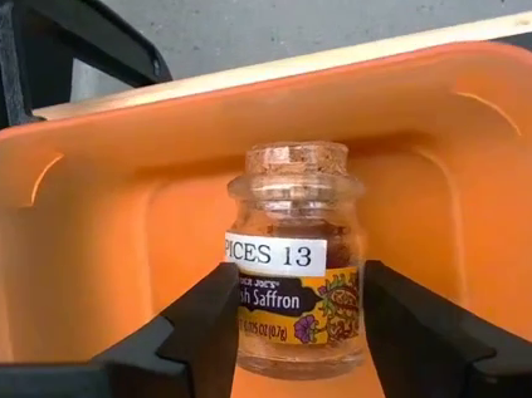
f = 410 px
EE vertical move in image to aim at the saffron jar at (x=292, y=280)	Up.
